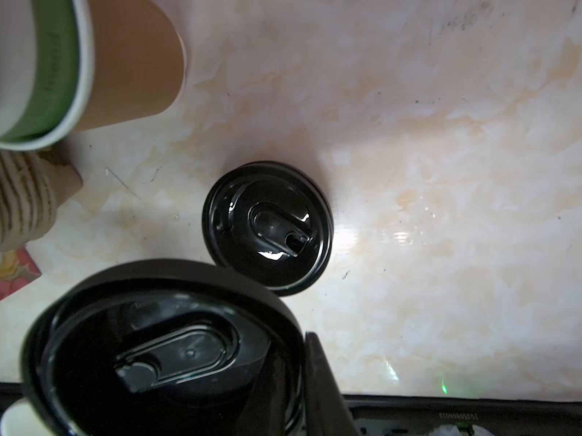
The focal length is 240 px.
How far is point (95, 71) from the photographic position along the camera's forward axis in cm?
9.5

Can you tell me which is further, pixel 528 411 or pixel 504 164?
pixel 528 411

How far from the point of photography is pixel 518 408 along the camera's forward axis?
0.757ft

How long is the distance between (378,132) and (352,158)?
0.93 inches

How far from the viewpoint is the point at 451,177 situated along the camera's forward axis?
171 millimetres

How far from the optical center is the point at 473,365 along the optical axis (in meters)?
0.224

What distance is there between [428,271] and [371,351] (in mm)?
92

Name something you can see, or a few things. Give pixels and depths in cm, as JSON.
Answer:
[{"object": "loose black lid", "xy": [267, 228], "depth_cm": 18.3}]

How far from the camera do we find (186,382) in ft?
0.337

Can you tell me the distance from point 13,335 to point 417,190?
0.463 metres

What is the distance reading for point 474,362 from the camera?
0.731ft

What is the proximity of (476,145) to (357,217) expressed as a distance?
0.301 ft

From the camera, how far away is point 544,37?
0.138 metres

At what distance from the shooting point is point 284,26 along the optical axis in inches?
6.04

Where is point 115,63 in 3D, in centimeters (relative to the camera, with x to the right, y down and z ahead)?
(-7.5, -6.2, 10.4)

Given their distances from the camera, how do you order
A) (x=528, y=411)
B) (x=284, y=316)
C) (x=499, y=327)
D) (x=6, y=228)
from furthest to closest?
(x=528, y=411), (x=499, y=327), (x=6, y=228), (x=284, y=316)

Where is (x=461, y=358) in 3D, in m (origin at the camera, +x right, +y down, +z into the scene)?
(0.155, 0.118, 0.223)

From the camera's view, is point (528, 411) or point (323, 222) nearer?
point (323, 222)
